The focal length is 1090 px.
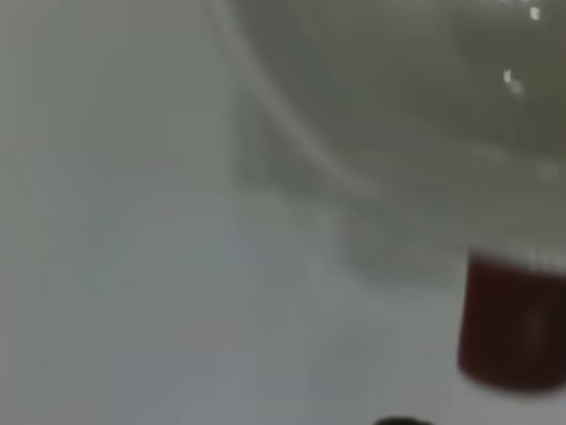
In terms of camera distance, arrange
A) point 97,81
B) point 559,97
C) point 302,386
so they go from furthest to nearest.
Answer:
1. point 302,386
2. point 97,81
3. point 559,97

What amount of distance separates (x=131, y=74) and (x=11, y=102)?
3.1 centimetres

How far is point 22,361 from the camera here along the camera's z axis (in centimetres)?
28.1

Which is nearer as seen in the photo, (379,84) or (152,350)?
(379,84)

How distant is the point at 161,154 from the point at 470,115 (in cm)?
6.9

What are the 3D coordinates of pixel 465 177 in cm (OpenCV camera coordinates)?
(3.8, -0.7, 23.3)

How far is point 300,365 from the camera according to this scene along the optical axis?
0.863 ft

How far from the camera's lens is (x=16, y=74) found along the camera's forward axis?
0.245 m

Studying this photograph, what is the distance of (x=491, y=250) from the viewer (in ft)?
0.784

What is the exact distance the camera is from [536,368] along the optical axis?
0.249m

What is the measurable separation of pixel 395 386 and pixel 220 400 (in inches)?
1.77

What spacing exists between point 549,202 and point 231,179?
0.225ft

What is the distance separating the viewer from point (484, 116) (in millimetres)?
226

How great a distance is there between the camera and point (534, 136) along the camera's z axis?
226 millimetres

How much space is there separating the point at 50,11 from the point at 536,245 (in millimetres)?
116

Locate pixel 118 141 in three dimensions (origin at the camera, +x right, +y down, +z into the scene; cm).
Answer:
(-3.7, -1.6, 24.7)

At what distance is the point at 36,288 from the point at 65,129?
0.149 feet

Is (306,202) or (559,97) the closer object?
(559,97)

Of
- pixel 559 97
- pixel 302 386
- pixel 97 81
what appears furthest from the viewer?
pixel 302 386

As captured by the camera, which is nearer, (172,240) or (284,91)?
(284,91)

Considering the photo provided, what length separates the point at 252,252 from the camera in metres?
0.252

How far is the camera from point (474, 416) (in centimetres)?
25.8

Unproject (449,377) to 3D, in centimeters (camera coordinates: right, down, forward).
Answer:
(3.9, 3.9, 25.5)
